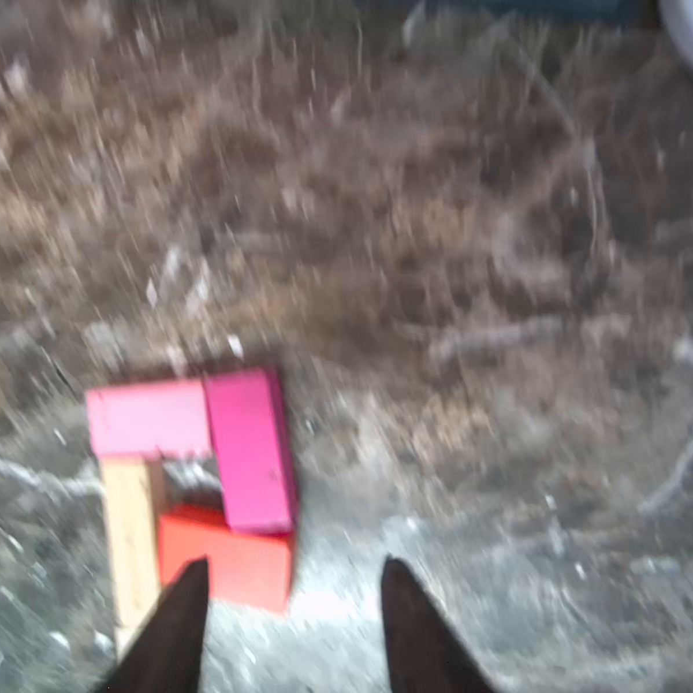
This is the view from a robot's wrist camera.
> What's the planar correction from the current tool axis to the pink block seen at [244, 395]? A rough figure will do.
left 2 cm, then up 0 cm
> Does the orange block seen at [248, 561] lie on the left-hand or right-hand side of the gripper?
left
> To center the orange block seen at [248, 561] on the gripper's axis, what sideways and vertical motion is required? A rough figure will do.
left 2 cm, then down 6 cm
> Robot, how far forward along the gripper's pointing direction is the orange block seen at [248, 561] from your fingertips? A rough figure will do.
approximately 5 cm
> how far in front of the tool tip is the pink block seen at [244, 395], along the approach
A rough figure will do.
approximately 8 cm
